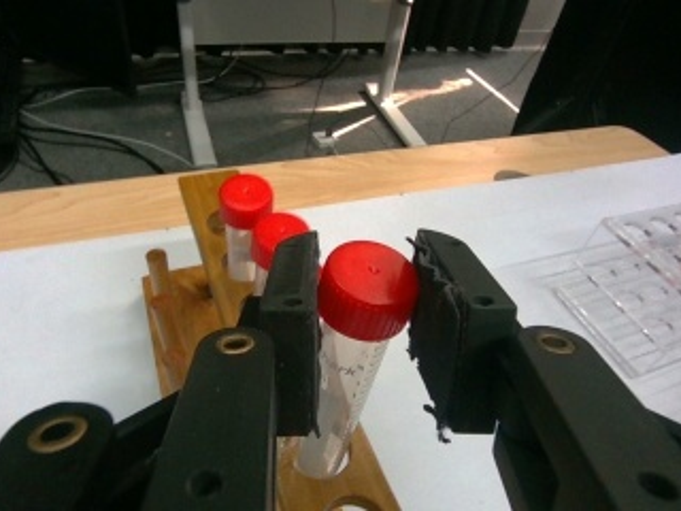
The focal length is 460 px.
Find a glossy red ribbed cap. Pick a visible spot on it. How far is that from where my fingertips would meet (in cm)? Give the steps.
Where the fingertips would meet: pixel (362, 287), depth: about 11.4 cm
Glossy red ribbed cap: pixel (277, 226), depth: about 16.4 cm
Forward = object depth - fingertip depth = 16.4 - 11.4 = 5.0 cm
Right of the fingertips: about -2.6 cm
Down from the fingertips: about -1.8 cm
Total distance = sqrt(forward^2 + right^2 + down^2) = sqrt(5.0^2 + (-2.6)^2 + (-1.8)^2) = 5.9 cm
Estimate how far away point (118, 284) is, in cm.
30.6
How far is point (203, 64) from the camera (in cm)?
191.3
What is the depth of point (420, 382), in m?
0.278
